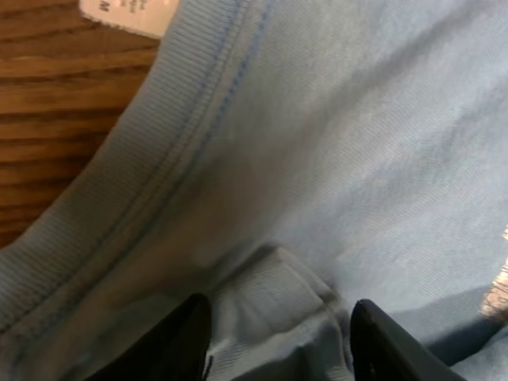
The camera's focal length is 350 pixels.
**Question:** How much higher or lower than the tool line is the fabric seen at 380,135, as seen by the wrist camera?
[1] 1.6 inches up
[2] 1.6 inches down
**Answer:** 1

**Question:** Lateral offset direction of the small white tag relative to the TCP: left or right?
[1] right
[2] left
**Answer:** 2

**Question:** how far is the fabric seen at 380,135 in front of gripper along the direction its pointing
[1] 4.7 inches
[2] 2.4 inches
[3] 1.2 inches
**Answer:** 3

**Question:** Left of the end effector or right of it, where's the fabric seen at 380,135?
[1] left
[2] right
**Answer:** 2

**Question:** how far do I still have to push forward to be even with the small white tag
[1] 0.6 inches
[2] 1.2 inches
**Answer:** 2

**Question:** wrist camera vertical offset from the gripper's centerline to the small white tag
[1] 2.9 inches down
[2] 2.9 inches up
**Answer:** 2

